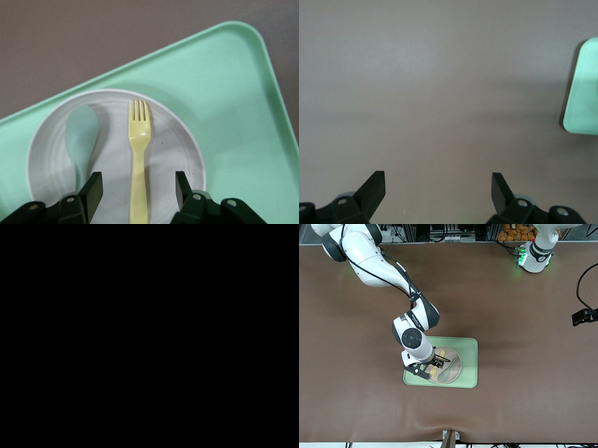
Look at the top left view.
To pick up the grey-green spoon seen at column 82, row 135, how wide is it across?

About 2.8 centimeters.

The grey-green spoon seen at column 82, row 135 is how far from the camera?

Somewhere near 19.2 centimeters.

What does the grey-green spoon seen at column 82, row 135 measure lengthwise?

Best guess, 7.8 centimeters.

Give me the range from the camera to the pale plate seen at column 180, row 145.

It's about 20.2 centimeters away.

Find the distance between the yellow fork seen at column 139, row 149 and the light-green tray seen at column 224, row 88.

~11.6 centimeters

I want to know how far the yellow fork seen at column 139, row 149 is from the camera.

I'd say 20.4 centimeters.

